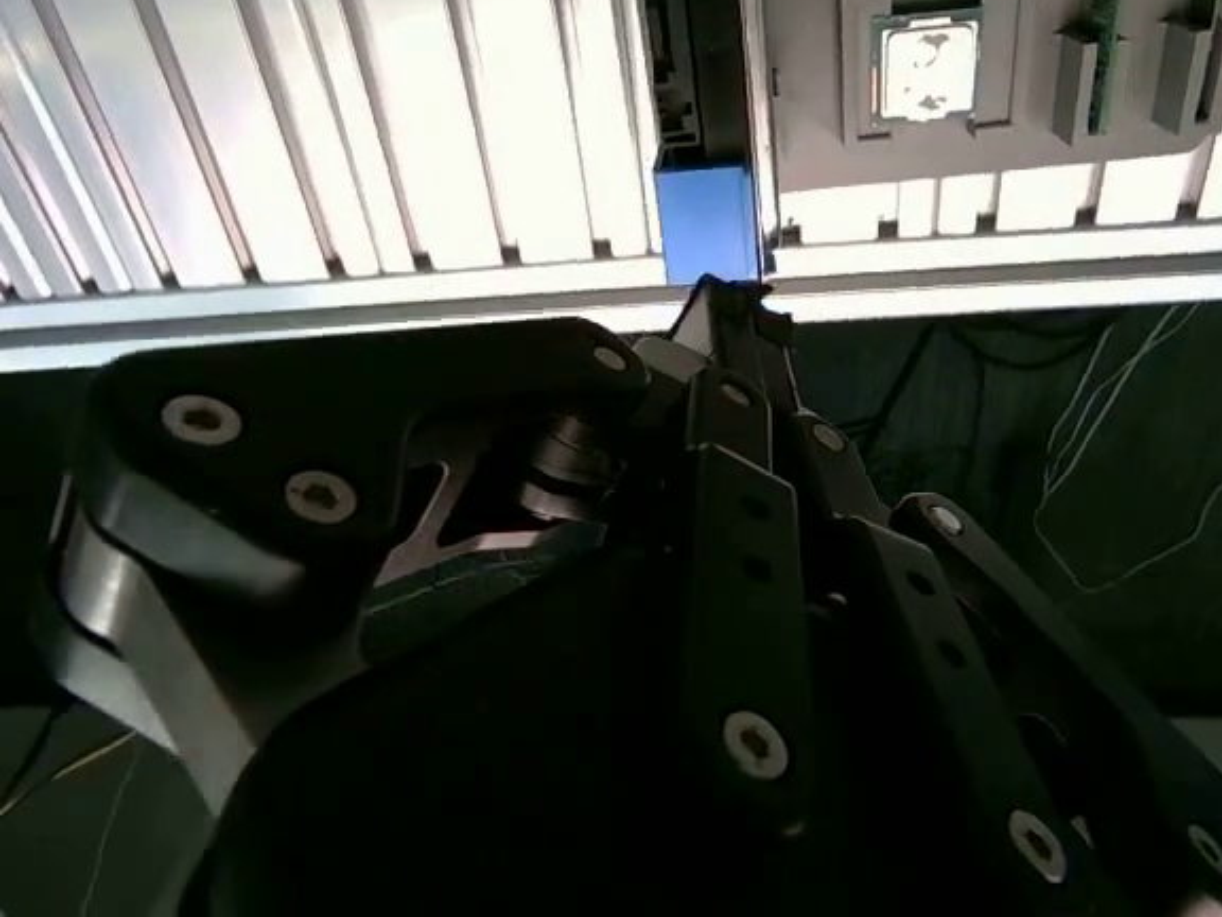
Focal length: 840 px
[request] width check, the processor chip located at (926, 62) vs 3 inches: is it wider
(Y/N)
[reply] N.
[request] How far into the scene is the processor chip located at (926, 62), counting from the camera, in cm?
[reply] 29.1 centimetres.
